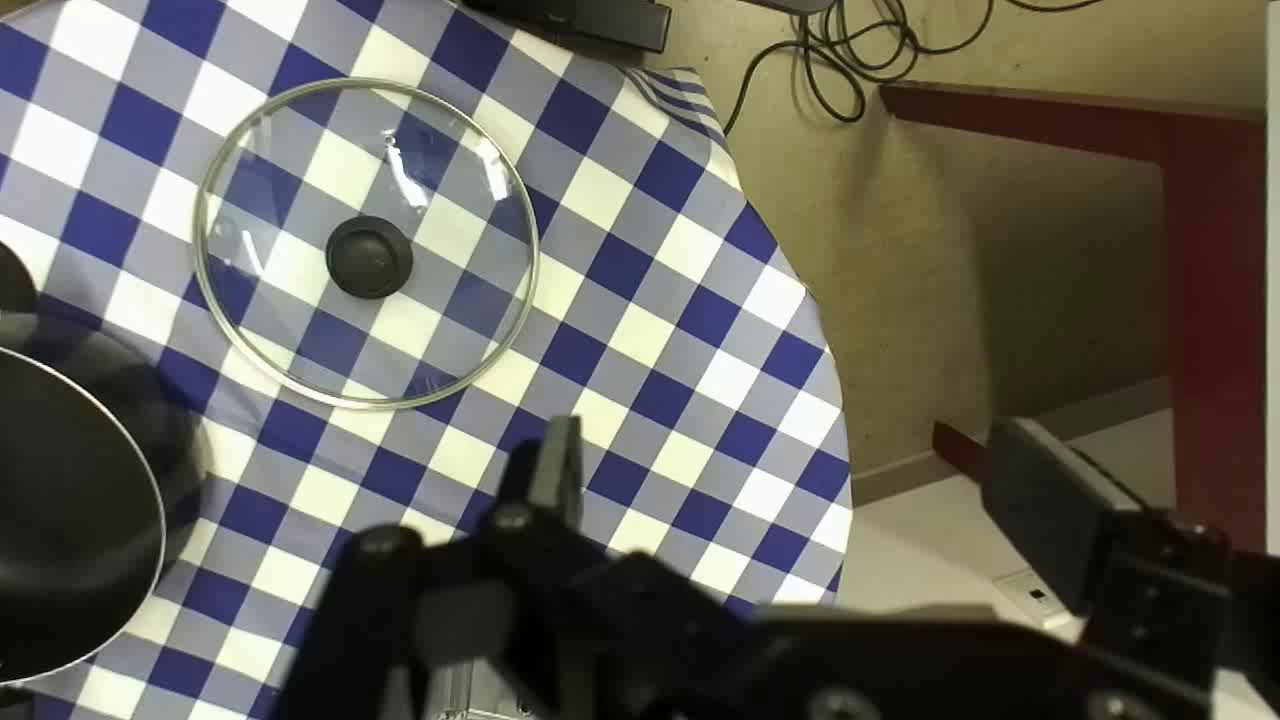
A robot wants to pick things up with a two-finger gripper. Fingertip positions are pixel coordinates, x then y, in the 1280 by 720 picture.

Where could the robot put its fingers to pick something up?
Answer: [[339, 208], [409, 298]]

